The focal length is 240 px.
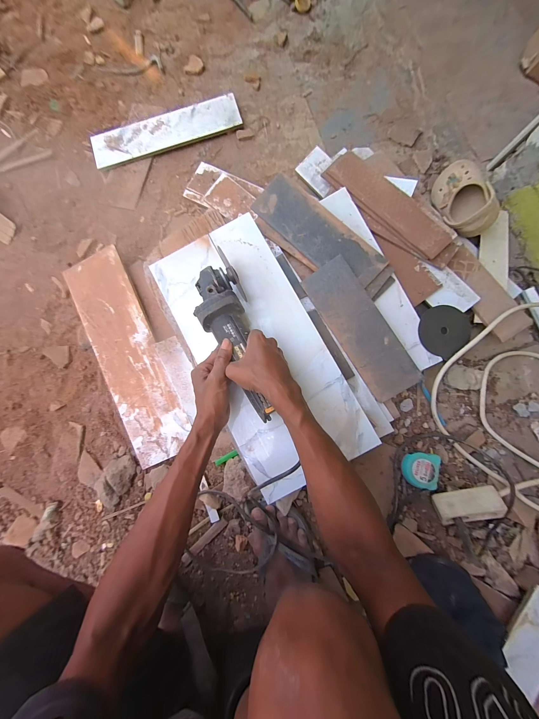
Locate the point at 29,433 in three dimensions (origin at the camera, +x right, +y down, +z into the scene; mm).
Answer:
(-557, 172, 563)

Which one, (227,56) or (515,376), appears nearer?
(515,376)

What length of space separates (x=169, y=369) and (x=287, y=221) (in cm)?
39.9

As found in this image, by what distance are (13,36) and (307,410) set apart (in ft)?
4.31

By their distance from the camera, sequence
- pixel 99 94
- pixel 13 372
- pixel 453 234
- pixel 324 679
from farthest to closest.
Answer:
pixel 99 94
pixel 13 372
pixel 453 234
pixel 324 679

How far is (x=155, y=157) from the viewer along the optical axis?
62.9cm

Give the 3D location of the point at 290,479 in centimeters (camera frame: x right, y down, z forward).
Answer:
(3.7, 20.8, 42.0)

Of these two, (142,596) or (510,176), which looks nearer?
(142,596)

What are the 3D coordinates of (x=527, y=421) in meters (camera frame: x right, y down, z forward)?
(0.541, 0.129, 0.507)

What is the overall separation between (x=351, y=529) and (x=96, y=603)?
282mm

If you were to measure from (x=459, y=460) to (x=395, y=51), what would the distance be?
3.204 ft

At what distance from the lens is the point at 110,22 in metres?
0.69

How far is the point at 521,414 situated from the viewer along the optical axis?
50.9 cm

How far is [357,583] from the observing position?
270mm

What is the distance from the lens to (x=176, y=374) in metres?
0.53

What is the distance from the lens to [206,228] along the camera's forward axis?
0.49 m

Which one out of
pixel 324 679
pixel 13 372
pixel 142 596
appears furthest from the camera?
pixel 13 372

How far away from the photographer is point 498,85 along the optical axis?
56.7 centimetres

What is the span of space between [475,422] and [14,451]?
1038 millimetres

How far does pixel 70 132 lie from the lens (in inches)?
25.12

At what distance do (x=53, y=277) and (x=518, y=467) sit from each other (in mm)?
1128

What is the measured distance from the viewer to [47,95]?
2.146 feet

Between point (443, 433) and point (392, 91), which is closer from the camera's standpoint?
point (443, 433)
